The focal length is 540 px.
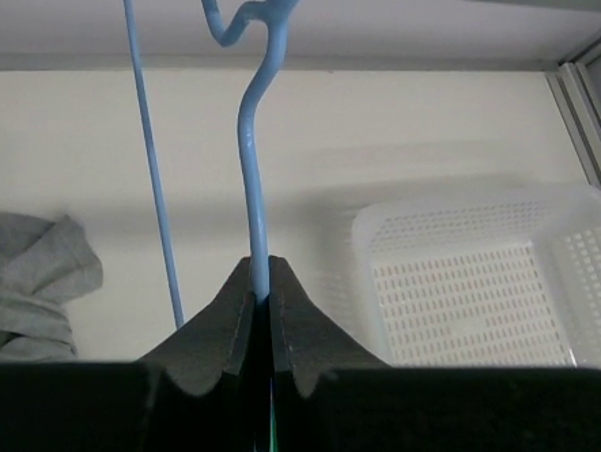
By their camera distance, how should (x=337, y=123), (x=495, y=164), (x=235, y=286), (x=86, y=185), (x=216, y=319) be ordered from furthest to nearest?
(x=495, y=164) → (x=337, y=123) → (x=86, y=185) → (x=235, y=286) → (x=216, y=319)

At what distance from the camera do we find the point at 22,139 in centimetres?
55.5

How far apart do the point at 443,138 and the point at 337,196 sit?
0.640 ft

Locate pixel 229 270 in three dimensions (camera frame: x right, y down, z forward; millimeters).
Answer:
(-79, 48, 585)

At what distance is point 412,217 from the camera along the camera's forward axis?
57.6 centimetres

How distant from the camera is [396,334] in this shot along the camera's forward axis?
2.018ft

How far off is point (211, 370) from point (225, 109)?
1.989ft

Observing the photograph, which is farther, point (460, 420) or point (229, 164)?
point (229, 164)

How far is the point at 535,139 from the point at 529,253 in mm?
190

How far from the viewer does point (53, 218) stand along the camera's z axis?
0.54 meters

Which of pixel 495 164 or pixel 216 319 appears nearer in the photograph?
pixel 216 319

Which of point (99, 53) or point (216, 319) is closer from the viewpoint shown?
point (216, 319)

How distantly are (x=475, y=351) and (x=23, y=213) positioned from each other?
1.722 ft

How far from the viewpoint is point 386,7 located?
0.66m

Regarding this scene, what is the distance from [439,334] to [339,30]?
397 mm

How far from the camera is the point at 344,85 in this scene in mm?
725

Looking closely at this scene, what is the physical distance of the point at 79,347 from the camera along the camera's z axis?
1.667 ft

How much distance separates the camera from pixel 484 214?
2.064 ft

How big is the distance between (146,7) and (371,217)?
334mm

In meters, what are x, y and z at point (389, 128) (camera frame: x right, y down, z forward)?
(0.119, -0.131, 0.722)

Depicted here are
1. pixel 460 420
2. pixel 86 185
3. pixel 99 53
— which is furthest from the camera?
pixel 99 53

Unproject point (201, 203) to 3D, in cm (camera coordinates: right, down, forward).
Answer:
(-11.2, -2.6, 60.0)

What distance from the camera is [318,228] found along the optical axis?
0.64 metres
